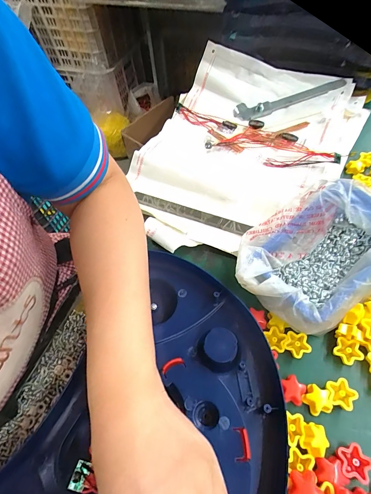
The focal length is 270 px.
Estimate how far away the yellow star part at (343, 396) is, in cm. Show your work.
Edges: (343, 378), (343, 410)
Actual span ≈ 3.1 cm
Span in the image = 410 − 378 = 32 px
Distance from the camera = focal length × actual span ÷ span in the image = 270 × 3.1 ÷ 32 = 26.2 cm
